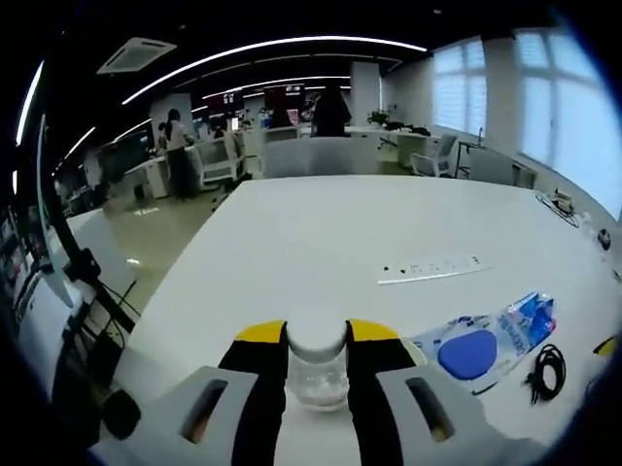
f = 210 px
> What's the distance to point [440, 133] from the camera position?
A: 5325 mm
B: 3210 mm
B
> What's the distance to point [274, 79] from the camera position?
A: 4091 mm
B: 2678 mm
A
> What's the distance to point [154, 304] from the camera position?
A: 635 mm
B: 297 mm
B
